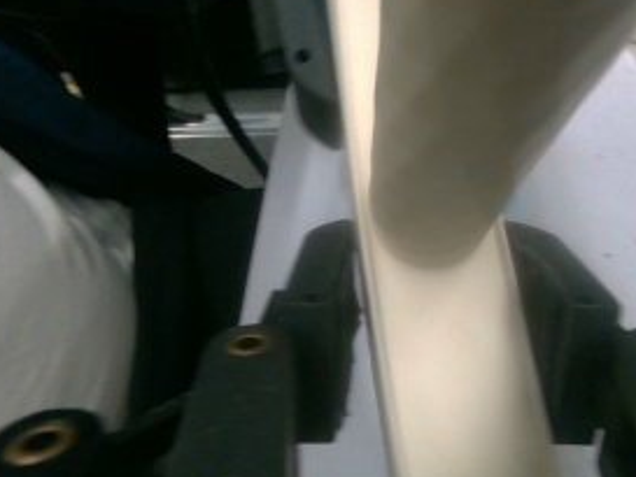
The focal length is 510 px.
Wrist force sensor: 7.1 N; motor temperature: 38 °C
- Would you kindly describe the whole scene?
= A black gripper with brass-coloured fittings is positioned around a long, cream-coloured object, with a rounded beige shape above it. A pale surface lies beneath, and the left side shows dark areas, a black cable and some whitish fabric. The picture is somewhat blurry.
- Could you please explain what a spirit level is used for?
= A spirit level is used to check whether a surface is perfectly horizontal or vertical.
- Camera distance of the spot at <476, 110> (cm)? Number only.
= 6.3
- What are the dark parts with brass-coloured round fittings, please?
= Parts of the gripper
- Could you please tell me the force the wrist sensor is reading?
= The wrist force sensor is reading 7.1 N.
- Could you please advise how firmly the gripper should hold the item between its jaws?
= Gently but securely, without squeezing hard
